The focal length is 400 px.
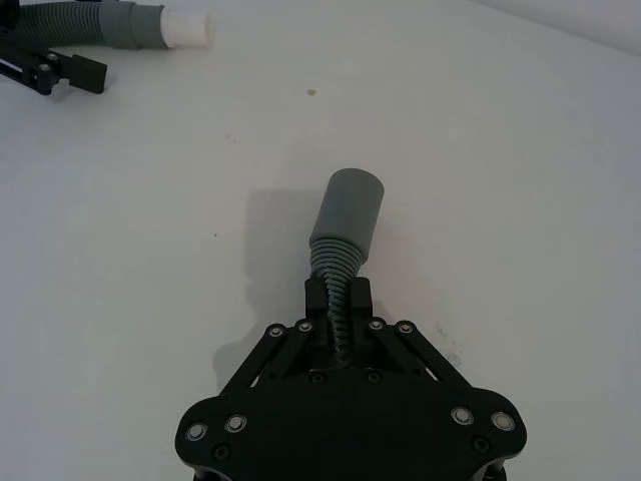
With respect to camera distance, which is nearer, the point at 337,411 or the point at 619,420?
the point at 337,411

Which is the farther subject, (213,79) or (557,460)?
(213,79)

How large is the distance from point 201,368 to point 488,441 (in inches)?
4.52

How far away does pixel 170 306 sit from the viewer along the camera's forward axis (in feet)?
0.58

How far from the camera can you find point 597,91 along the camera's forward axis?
241 millimetres

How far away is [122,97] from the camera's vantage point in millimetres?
224

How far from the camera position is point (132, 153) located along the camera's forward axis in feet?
0.68

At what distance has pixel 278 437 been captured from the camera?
9.7cm

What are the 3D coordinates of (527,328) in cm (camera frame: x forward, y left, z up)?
(17.8, -9.3, -4.0)

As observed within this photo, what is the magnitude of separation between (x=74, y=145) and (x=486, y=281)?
223 millimetres

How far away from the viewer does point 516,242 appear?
0.20 m

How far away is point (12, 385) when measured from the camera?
16.0cm

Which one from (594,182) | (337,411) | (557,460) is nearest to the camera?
(337,411)

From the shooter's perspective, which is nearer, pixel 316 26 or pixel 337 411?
pixel 337 411

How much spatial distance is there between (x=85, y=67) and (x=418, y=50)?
0.641 feet

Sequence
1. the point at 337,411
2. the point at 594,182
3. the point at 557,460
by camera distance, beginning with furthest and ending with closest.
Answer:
the point at 594,182
the point at 557,460
the point at 337,411

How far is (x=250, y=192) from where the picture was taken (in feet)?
0.66

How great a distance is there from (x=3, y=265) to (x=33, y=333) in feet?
0.13

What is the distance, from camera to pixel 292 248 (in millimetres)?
189

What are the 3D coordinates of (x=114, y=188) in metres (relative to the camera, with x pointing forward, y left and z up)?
(0.199, 0.106, 0.026)

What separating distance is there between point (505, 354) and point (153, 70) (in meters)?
0.24

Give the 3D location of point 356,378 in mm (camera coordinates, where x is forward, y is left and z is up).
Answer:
(113, -10, -40)

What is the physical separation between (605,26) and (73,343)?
370 mm
